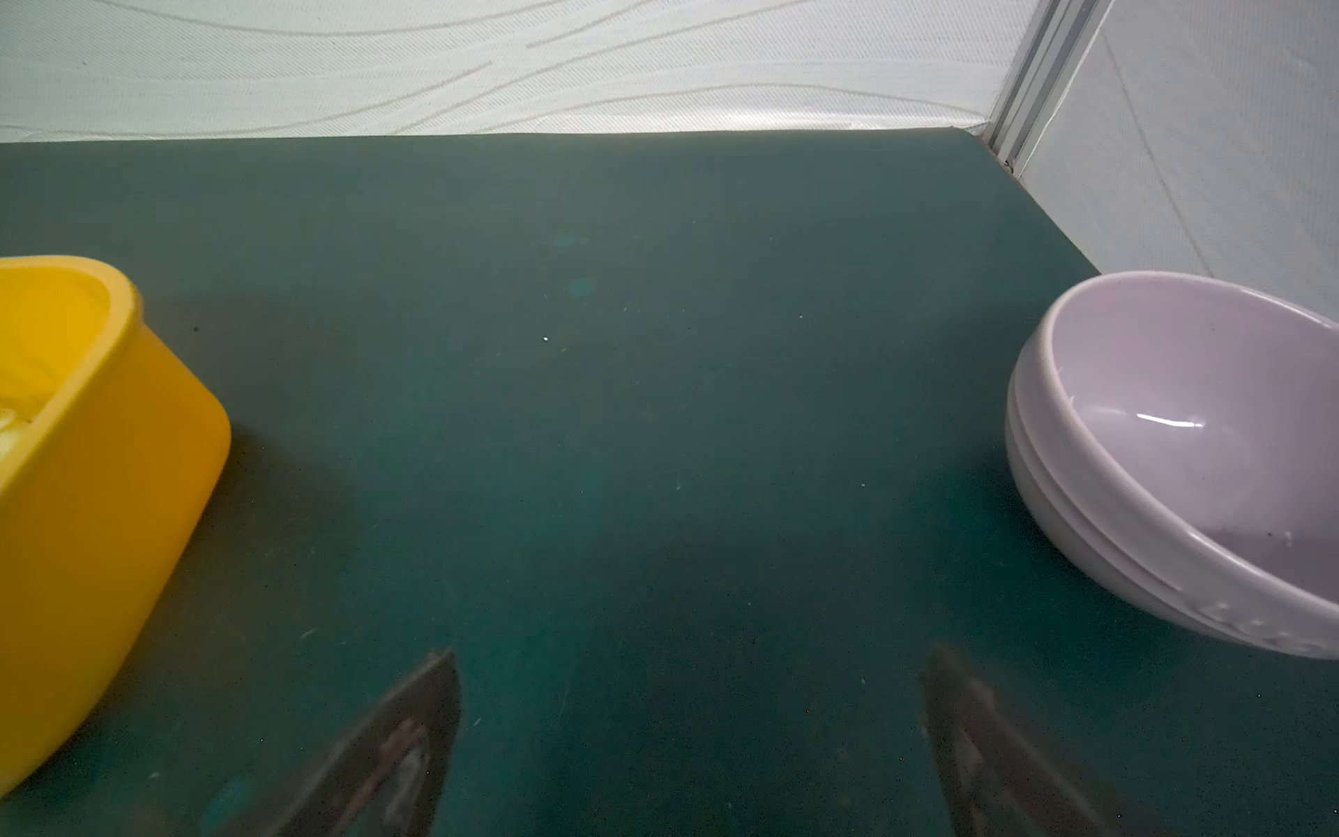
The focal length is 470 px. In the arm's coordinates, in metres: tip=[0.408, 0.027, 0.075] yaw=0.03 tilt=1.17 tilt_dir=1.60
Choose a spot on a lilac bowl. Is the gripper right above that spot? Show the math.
Lilac bowl: pixel (1159, 450)
Spot straight below the gripper: (674, 735)
Gap right in the image ≈ 0.185 m
Gap up in the image ≈ 0.085 m
Image right, in the arm's axes = (cos(yaw), sin(yaw)) = (cos(0.03), sin(0.03)) = (1.000, 0.030)
Image up, in the arm's axes = (-sin(yaw), cos(yaw)) = (-0.030, 1.000)
Move = gap right × image right + gap up × image up = 0.185 × (1.000, 0.030) + 0.085 × (-0.030, 1.000) = (0.182, 0.091) m
Goal = tip + move = (0.408, 0.027) + (0.182, 0.091) = (0.590, 0.118) m
Length of the move = √(0.182² + 0.091²) = 0.203 m
Lined up (within 0.02 m)? 0.203 ≥ 0.02, so no
